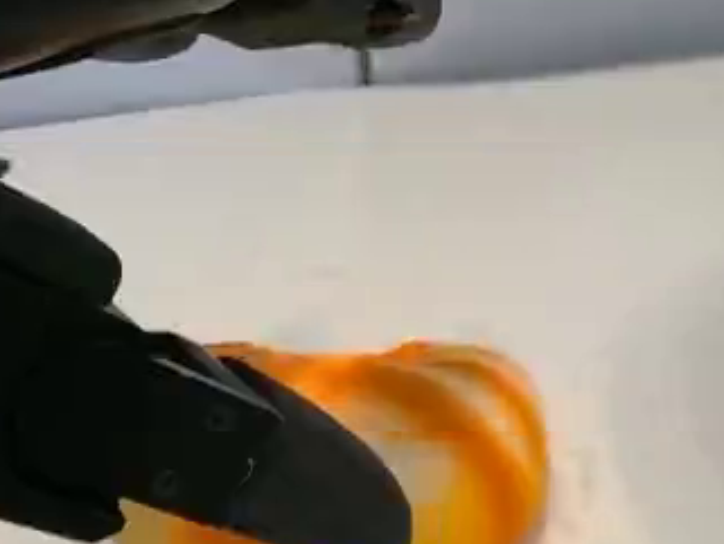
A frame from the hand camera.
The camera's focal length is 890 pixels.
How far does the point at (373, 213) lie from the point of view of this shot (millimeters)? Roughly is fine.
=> 376 millimetres
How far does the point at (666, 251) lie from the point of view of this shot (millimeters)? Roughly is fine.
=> 313 millimetres
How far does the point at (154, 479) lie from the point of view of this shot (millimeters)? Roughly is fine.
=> 98 millimetres
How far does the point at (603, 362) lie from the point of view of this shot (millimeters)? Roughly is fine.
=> 265 millimetres
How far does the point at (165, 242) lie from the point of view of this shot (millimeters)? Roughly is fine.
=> 385 millimetres
